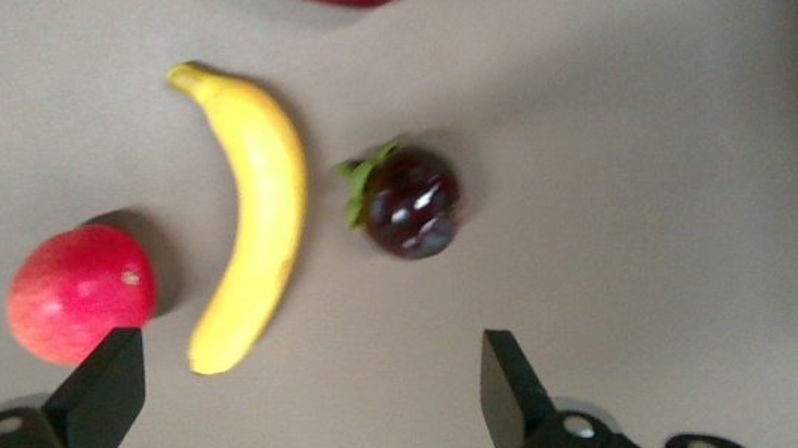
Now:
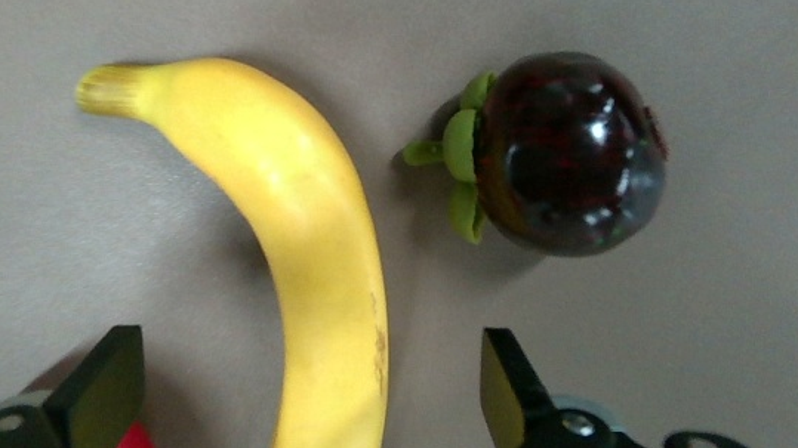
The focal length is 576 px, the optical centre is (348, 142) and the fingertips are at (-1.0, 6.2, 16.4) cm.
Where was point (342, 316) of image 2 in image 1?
[269, 245]
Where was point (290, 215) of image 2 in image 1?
[259, 185]
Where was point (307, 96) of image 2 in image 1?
[294, 119]
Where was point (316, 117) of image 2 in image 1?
[292, 136]
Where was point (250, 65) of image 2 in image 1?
[267, 92]
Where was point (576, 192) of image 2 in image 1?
[400, 228]
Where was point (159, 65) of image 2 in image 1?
[216, 76]
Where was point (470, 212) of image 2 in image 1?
[354, 214]
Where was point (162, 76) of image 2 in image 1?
[215, 85]
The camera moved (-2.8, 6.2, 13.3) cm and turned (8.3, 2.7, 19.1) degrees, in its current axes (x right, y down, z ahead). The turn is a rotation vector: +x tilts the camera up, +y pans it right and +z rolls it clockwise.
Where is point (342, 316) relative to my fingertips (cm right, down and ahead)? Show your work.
In image 1: (269, 245)
Lens distortion: small
Without the rotation = (269, 245) rotated by (-8.3, -2.7, -19.1) degrees = (292, 360)
Parallax in x = 292 − 342 = -50 px
Pixels from centre = 292 − 348 = -56 px
Depth = (focal length × move right − pixels from centre × move ahead) / parallax = (576 × (-2.8) − (-56) × 13.3) / (-50) = (-1612.8 − (-744.8)) / (-50) = -868 / (-50) = 17.4 cm
Right of the camera = (x − centre x) × depth / focal length = (342 − 348) × 17.4 / 576 = -0.2 cm
Down from the camera = (y − centre y) × depth / focal length = (316 − 142) × 17.4 / 576 = 5.3 cm
Offset = (right, down, depth) − fingertips = (-0.2, 5.3, 17.4) − (-1.0, 6.2, 16.4) = (0.8, -0.9, 1.0) cm
Would closing now pinch that exact spot? maybe
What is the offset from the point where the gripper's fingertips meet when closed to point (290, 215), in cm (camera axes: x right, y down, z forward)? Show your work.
In image 1: (259, 185)
Lens distortion: small
Without the rotation = (259, 185) rotated by (-8.3, -2.7, -19.1) degrees = (263, 302)
Parallax in y = 302 − 215 = 87 px
Pixels from centre = 302 − 142 = 160 px
Depth = (focal length × move down − pixels from centre × move ahead) / parallax = (576 × 6.2 − 160 × 13.3) / 87 = (3571.2 − 2128) / 87 = 1443.2 / 87 = 16.6 cm
Right of the camera = (x − centre x) × depth / focal length = (290 − 348) × 16.6 / 576 = -1.7 cm
Down from the camera = (y − centre y) × depth / focal length = (215 − 142) × 16.6 / 576 = 2.1 cm
Offset = (right, down, depth) − fingertips = (-1.7, 2.1, 16.6) − (-1.0, 6.2, 16.4) = (-0.7, -4.1, 0.2) cm
Would closing now pinch that exact spot? no
